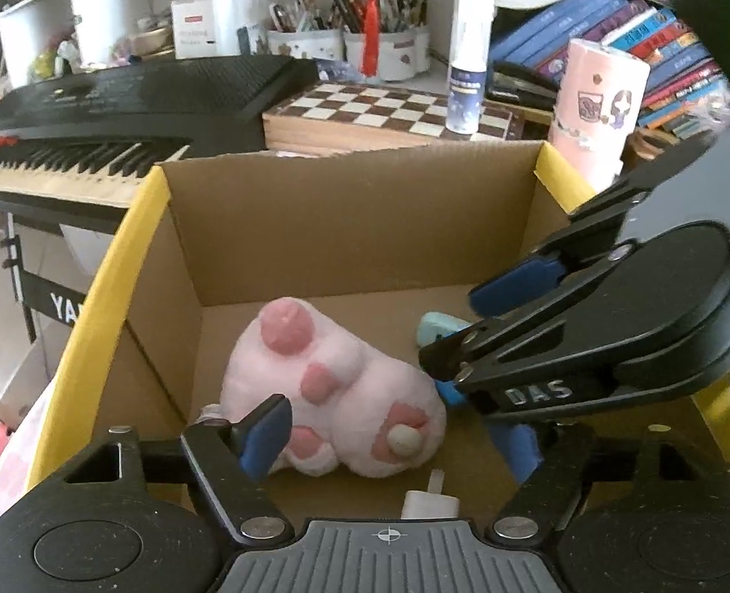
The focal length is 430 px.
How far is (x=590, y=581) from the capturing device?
4.3cm

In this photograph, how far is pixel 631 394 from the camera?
0.264ft

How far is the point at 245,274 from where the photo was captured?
28.5 cm

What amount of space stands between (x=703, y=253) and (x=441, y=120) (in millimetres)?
408

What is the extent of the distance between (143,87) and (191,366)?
0.552 metres

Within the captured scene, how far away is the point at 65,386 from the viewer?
117mm

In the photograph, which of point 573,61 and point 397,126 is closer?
point 573,61

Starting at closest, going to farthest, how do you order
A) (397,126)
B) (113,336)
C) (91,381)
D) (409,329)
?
(91,381), (113,336), (409,329), (397,126)

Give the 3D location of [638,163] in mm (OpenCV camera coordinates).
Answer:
(311, -155, 408)

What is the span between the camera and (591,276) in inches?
4.36

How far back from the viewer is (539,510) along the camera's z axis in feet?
0.203

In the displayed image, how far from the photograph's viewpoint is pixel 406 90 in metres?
0.510

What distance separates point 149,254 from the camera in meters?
0.202

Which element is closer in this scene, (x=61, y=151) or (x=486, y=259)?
(x=486, y=259)

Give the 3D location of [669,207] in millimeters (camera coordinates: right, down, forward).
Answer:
(90, -27, 104)

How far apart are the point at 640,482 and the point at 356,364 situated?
13.3 cm

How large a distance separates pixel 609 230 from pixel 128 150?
0.543m

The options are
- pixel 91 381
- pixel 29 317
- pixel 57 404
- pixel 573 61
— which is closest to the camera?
pixel 57 404

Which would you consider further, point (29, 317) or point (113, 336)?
point (29, 317)

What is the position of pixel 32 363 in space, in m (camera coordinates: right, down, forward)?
(-0.968, 0.193, 0.971)

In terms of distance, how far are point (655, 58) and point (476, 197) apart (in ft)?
1.485

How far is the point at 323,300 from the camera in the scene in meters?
0.308

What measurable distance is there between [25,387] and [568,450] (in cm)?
133.5
